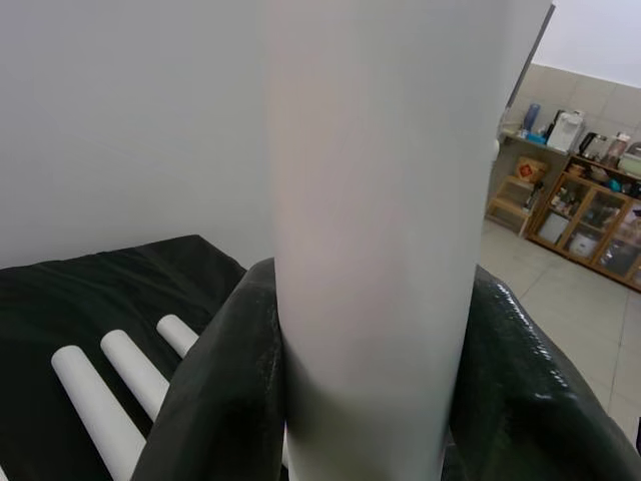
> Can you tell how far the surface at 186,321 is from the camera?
0.508 m.
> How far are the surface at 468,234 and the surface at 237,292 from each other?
0.040 m.
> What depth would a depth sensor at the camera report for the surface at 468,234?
0.059 m.
